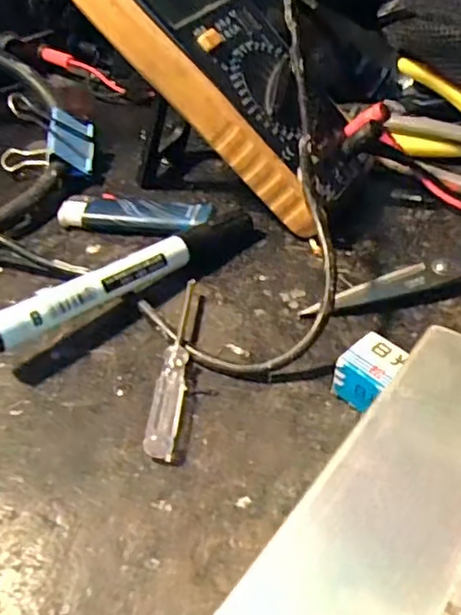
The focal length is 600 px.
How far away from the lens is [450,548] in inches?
4.18

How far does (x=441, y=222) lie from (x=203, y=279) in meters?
0.138

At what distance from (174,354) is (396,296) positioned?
0.343ft

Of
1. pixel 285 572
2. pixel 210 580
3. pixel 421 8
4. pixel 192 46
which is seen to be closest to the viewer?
pixel 285 572

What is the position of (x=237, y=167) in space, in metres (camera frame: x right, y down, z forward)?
(0.004, -0.070, 0.301)

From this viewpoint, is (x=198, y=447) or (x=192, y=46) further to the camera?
(x=192, y=46)

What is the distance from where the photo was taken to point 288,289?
0.922ft

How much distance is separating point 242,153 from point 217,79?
3.6cm

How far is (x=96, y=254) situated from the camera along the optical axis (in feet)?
1.013

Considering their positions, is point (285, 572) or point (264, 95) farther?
point (264, 95)

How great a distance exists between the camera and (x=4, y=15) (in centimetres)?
45.7

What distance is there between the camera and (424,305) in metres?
0.271

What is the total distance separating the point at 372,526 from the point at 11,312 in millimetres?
173

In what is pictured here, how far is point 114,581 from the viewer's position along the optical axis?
0.178 meters

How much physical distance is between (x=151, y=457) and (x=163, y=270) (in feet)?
0.319

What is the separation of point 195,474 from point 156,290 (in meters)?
0.104

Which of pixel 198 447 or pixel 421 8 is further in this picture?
pixel 421 8

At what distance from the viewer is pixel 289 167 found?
293 mm

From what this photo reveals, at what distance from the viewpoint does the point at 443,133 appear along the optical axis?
361 millimetres

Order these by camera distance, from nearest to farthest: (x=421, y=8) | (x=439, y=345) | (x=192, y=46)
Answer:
(x=439, y=345) → (x=192, y=46) → (x=421, y=8)

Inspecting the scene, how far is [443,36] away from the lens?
1.148ft

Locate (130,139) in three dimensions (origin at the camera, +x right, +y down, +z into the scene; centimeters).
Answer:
(-6.8, -11.4, 41.4)

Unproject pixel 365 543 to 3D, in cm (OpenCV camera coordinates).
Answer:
(2.5, 4.4, 10.9)
